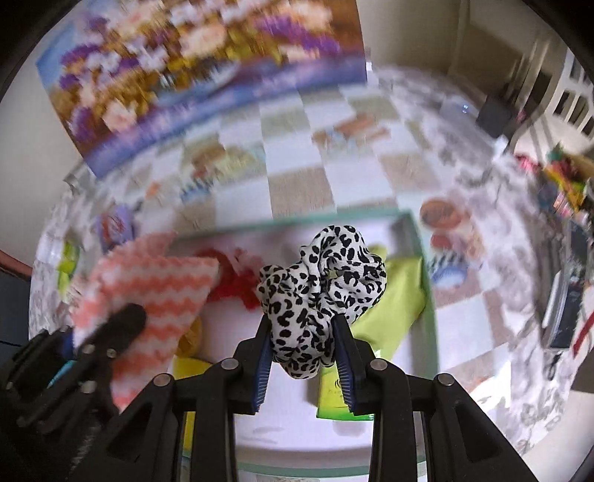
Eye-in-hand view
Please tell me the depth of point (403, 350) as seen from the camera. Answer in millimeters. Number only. 175
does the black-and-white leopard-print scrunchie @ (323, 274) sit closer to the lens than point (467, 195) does Yes
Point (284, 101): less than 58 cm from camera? Yes
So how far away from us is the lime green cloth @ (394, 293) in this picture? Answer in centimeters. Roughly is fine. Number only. 18
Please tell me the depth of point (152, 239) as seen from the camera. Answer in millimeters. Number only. 157
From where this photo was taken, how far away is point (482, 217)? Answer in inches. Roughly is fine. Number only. 8
